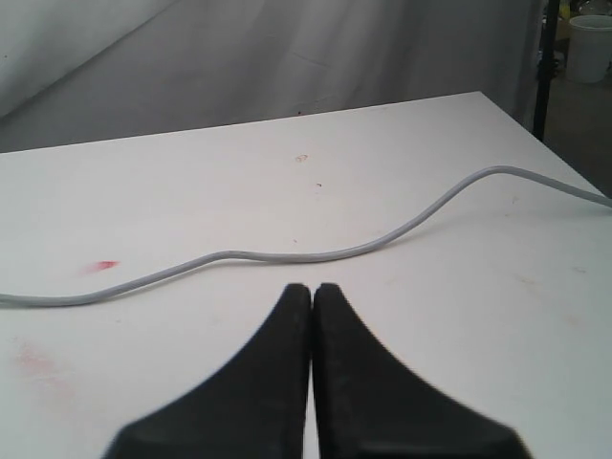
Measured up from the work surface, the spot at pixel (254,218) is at 0.0cm.
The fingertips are 17.3cm off the work surface.
